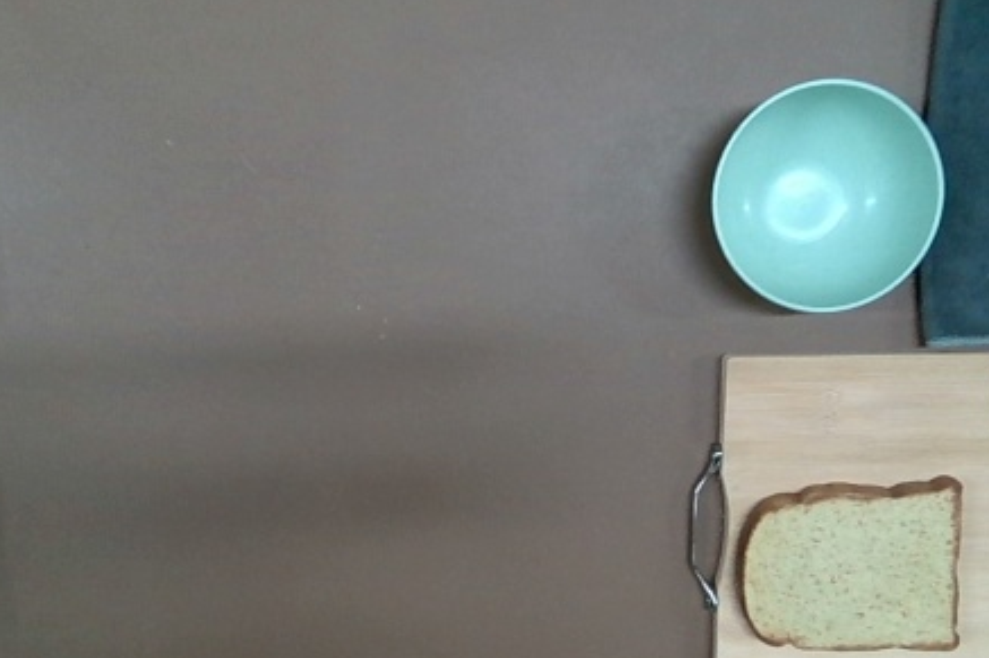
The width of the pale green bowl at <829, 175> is 13.1 centimetres.
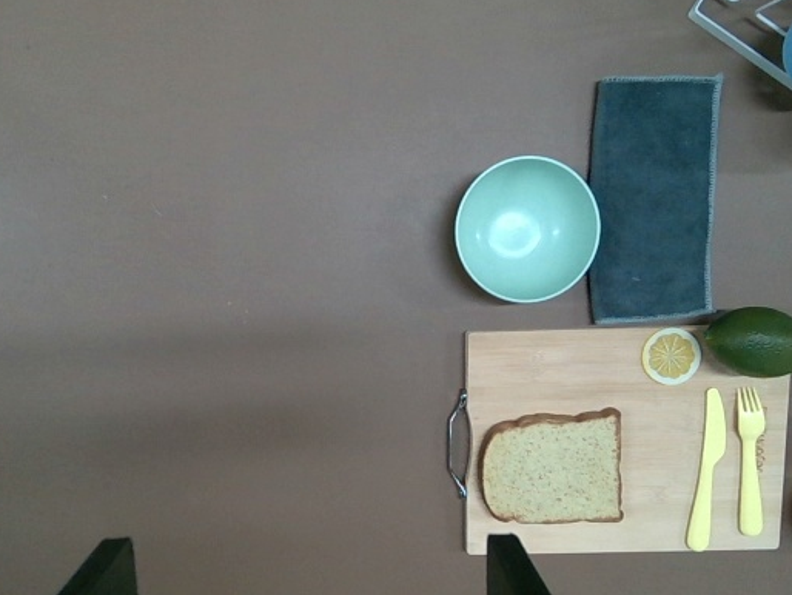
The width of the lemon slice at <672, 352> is 5.7 centimetres.
